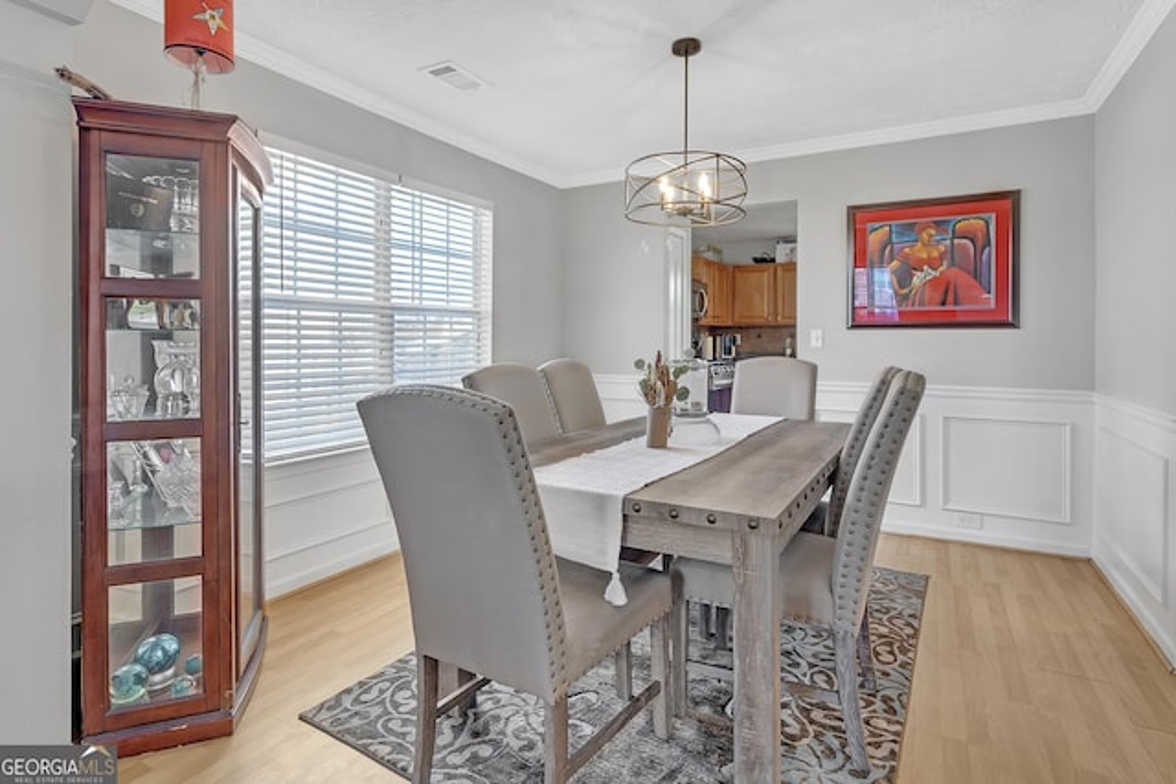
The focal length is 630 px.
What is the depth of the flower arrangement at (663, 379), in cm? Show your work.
Opposite edges: (634, 367), (693, 367)
Real span ≈ 21.7 cm
Span in the image = 693 - 634 = 59 px
Depth = focal length * real span / span in the image = 630 * 21.7 / 59 = 231.7 cm
